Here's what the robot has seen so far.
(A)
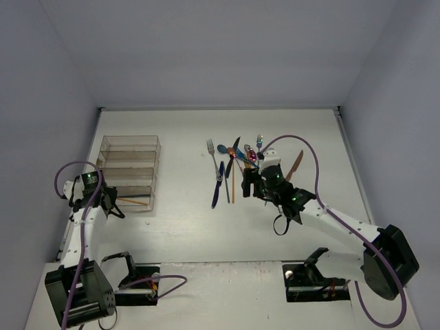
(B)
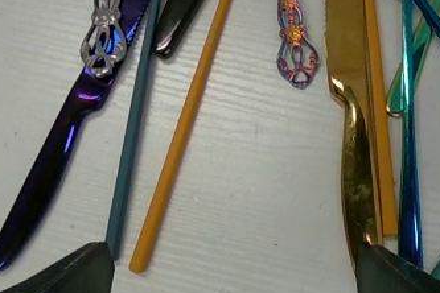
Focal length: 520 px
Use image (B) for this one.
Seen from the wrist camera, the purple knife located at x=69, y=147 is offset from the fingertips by 8.5 centimeters to the left.
